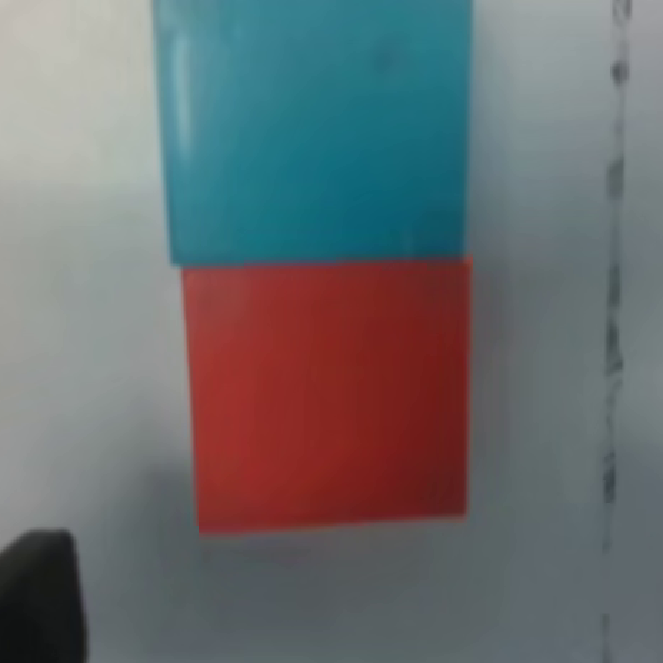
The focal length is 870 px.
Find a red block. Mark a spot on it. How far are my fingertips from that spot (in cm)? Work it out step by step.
Where the fingertips would meet: pixel (356, 561), depth ≈ 12.0 cm
Red block: pixel (369, 403), depth ≈ 12.7 cm
Ahead = object depth - fingertip depth = 12.7 - 12.0 = 0.7 cm
Right of the fingertips ≈ 0.2 cm
Down from the fingertips ≈ -2.1 cm
Straight-line distance = √(ahead² + right² + down²) = √(0.7² + 0.2² + (-2.1)²) = 2.2 cm
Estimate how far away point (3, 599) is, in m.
0.096
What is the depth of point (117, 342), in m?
0.151
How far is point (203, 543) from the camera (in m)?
0.162
